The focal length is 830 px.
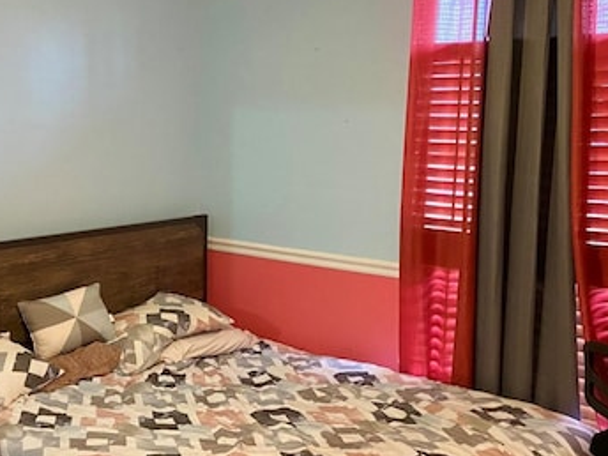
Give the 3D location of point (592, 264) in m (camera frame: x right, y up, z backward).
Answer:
(0.99, -0.13, -2.95)

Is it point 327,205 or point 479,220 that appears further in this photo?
point 327,205

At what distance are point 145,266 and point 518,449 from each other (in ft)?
6.15

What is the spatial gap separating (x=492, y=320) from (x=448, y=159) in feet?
2.05

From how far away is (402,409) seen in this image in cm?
293

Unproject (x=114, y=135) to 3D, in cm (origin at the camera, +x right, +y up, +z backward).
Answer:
(-85, 41, -366)

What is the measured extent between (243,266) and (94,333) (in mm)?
953

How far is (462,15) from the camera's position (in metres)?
3.14

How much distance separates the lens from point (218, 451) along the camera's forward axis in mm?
2547

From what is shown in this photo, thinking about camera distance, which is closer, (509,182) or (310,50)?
(509,182)

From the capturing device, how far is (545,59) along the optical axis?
2951 mm

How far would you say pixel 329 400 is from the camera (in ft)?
9.91

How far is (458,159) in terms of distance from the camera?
3178 mm

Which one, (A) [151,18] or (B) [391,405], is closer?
(B) [391,405]

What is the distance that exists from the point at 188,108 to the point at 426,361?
165 centimetres

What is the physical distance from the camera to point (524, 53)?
3.02m

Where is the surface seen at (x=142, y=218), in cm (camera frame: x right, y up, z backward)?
(-75, 5, -382)

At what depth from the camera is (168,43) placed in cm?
386

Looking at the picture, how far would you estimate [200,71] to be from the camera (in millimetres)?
4019

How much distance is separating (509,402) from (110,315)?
167 centimetres

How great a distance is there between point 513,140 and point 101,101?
5.66ft
